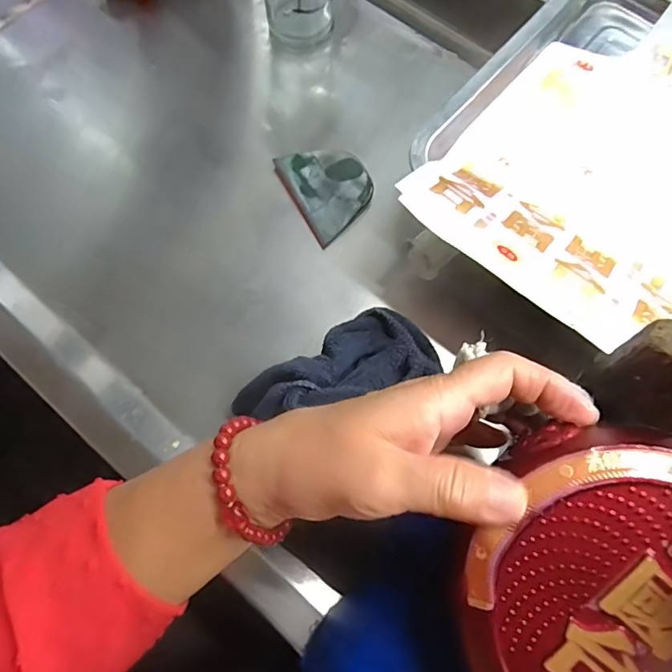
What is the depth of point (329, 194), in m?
0.386
